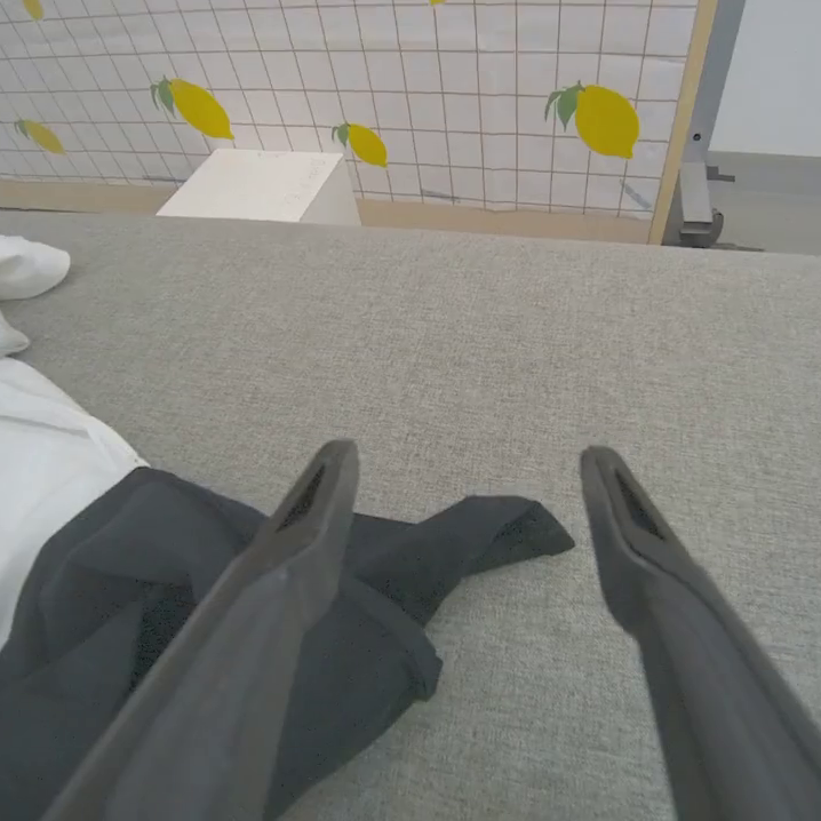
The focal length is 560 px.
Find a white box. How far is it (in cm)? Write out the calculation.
Position in the image: (254, 186)
Edges: (185, 182), (351, 189)
Size in pixels = √((351 - 185)² + (189 - 182)²) = 166 px
Physical size ≈ 24.2 cm
Distance = focal length · physical size / size in pixels = 560 · 24.2 / 166 = 81.6 cm
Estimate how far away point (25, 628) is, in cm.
17.6
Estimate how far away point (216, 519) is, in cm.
19.3
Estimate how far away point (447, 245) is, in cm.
33.0
